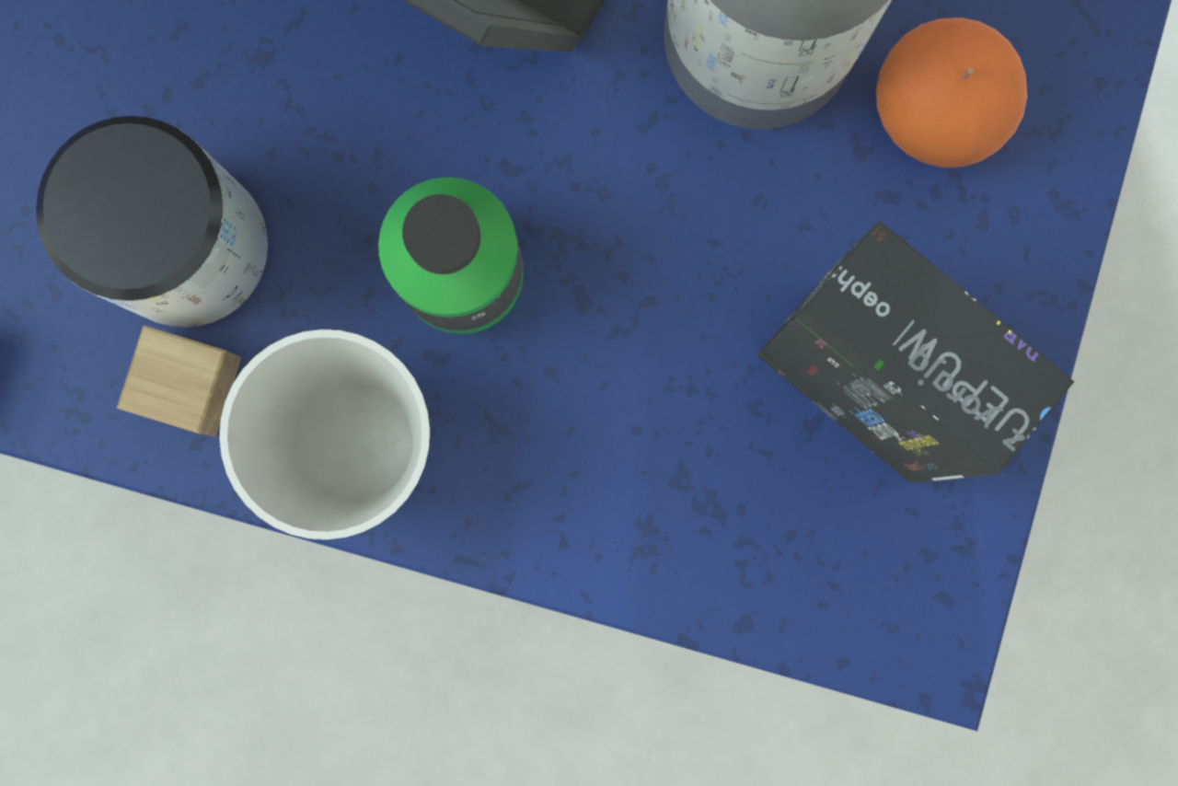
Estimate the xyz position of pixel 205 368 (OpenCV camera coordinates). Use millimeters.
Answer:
(-165, -11, 785)

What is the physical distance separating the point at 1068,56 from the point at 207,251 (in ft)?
1.311

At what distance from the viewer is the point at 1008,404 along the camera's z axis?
0.642m

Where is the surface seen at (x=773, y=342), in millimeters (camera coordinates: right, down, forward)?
(77, -21, 756)

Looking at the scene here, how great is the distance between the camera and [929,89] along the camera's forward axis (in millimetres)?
774

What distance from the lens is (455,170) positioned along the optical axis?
2.721ft

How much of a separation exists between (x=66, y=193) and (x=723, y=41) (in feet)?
0.870

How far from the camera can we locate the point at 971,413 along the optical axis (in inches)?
25.25

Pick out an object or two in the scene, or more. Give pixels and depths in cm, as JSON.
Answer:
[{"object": "cube", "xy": [179, 381], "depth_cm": 78.5}, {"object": "cup", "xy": [324, 434], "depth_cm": 81.7}]

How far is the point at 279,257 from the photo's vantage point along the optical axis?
82.7 cm

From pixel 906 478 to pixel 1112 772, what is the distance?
86.6cm

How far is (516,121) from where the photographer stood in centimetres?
83.1

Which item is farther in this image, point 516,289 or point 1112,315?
point 1112,315

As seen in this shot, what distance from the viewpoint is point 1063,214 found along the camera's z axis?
82.8cm

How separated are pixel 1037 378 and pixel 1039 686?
3.257 ft

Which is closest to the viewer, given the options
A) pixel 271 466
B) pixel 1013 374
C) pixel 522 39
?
pixel 1013 374

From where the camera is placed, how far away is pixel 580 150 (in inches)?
32.67

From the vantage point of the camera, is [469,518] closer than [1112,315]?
Yes
